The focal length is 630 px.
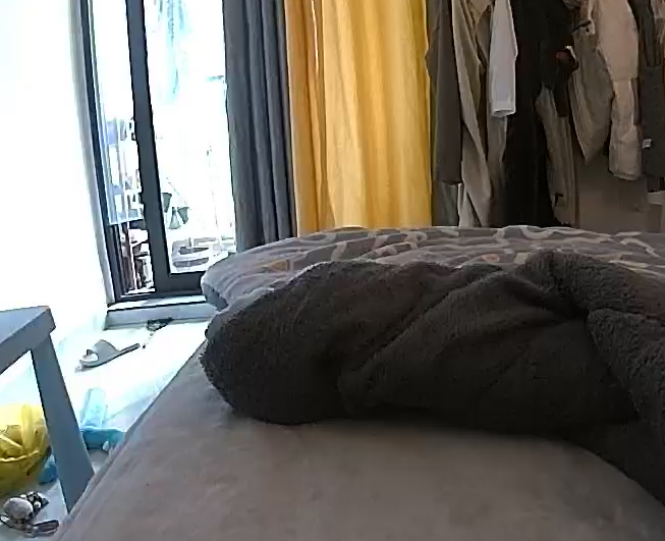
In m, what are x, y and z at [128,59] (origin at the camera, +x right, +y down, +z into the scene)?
(-0.826, -0.928, 2.448)

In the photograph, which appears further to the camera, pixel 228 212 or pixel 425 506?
pixel 228 212

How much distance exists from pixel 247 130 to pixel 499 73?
2.822 ft

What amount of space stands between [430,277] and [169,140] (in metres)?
2.14

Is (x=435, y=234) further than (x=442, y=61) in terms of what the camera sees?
No

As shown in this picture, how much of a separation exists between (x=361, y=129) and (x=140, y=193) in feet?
3.31

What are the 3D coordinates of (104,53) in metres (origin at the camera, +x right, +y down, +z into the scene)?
(-0.936, -0.972, 2.445)

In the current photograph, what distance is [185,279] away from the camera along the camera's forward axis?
8.760 feet

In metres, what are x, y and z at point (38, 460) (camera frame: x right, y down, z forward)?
(-0.709, 0.417, 1.334)

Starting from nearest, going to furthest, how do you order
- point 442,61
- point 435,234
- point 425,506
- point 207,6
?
point 425,506 → point 435,234 → point 442,61 → point 207,6

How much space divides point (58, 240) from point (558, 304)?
2.04 meters

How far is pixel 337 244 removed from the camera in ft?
3.81

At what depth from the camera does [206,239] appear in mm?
2645

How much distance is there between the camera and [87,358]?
6.779 feet

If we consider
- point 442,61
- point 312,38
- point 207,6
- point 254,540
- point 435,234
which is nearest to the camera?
point 254,540

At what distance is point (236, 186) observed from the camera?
2.20 metres

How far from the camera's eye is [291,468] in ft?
1.60

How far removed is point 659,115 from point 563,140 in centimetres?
34.9

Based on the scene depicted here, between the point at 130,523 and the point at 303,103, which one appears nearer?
the point at 130,523

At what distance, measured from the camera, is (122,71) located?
2461 millimetres

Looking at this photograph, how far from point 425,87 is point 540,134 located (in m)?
0.42

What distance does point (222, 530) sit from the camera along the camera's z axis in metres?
0.39

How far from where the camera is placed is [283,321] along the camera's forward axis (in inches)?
21.52
